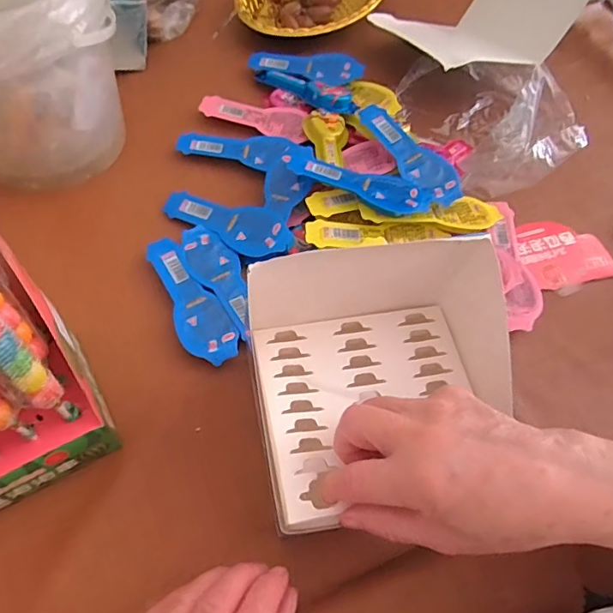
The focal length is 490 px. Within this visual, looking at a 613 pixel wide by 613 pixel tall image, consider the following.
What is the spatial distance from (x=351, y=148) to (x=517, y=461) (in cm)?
33.4

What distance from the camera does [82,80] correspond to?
15.79 inches

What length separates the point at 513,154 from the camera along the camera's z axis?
18.78 inches

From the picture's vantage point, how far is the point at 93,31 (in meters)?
0.37

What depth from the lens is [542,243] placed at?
0.46 metres

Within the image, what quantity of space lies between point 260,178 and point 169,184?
8.6 centimetres

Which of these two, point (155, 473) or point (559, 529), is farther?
point (155, 473)

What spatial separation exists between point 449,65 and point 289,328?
32.7 centimetres

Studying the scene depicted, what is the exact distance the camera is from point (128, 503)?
32.7 centimetres

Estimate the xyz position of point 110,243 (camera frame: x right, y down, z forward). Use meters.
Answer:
(-0.177, -0.057, 0.433)

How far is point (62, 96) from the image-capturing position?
39.1 centimetres

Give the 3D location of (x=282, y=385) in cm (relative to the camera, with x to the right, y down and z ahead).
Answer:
(-1.7, 5.2, 32.6)

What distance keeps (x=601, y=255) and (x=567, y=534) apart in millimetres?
302

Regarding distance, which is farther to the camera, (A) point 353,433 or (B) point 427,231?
(B) point 427,231

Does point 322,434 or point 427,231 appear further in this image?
point 427,231

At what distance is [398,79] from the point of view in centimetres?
55.8

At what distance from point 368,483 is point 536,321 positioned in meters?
0.23

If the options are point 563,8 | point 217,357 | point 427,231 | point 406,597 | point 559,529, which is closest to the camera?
point 559,529

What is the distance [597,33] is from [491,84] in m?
0.16

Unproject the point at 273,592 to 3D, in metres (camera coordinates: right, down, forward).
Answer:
(-0.017, 0.146, 0.253)

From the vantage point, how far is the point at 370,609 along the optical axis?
1.014 ft

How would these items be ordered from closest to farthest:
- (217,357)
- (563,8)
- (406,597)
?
(406,597), (217,357), (563,8)

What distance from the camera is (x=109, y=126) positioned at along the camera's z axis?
1.504 feet
